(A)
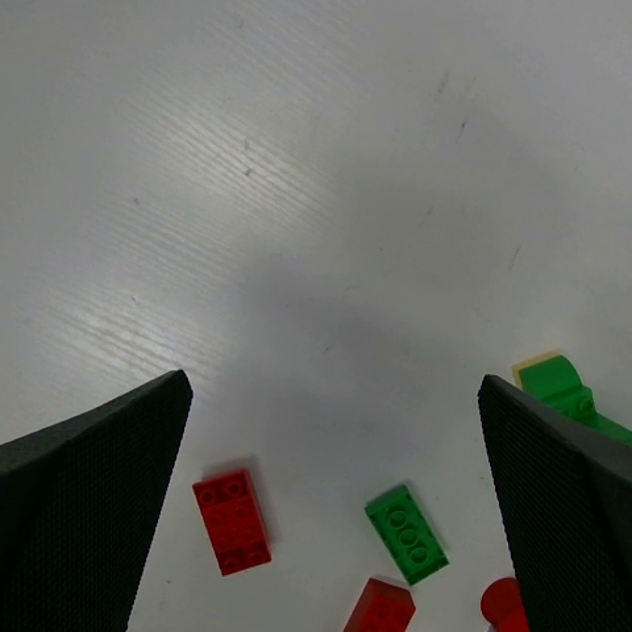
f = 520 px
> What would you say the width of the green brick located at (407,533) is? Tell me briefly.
I'd put it at 1.2 inches.
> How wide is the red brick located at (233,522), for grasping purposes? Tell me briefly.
My estimate is 1.3 inches.
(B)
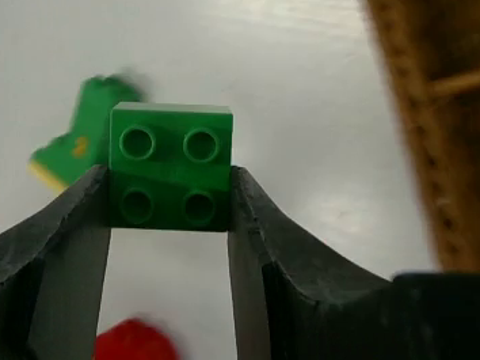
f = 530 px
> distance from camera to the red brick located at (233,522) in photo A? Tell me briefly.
12.2 inches.
